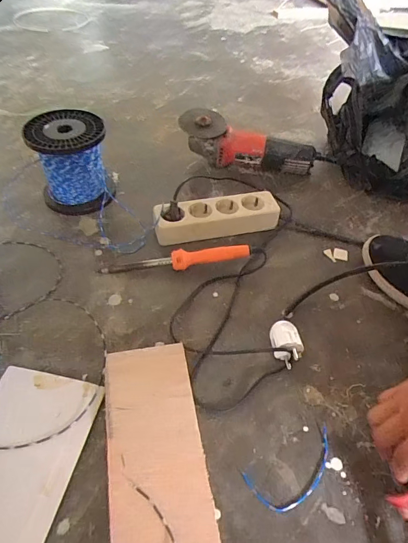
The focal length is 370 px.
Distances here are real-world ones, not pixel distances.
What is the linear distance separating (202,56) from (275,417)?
1.12 m

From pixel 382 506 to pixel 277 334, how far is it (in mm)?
199

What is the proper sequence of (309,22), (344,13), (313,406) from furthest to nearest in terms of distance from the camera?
(309,22) → (344,13) → (313,406)

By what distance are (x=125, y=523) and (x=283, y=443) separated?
175mm

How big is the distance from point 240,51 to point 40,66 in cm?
61.2

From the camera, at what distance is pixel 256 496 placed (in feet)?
1.18

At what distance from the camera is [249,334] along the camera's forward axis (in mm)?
486

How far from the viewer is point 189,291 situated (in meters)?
0.52

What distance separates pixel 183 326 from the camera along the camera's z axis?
1.594 ft

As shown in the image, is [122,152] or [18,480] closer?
[18,480]

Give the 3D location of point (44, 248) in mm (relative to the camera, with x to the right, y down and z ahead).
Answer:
(-247, -35, 565)

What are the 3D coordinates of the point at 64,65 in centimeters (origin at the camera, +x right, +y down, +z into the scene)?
(-38.9, -57.4, 102.2)

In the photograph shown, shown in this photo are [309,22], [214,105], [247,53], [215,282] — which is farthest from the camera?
[309,22]

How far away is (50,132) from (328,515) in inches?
24.17

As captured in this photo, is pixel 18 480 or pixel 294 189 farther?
pixel 294 189

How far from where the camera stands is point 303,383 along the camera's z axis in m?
0.44

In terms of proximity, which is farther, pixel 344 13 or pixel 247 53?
pixel 247 53

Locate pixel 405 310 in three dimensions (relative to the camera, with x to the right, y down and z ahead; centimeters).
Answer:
(28.8, 5.6, 52.5)

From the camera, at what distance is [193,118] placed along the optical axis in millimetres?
683

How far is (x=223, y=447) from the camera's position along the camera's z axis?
387 millimetres

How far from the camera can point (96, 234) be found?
0.59m

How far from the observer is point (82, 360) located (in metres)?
0.45

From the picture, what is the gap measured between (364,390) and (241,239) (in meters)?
0.29
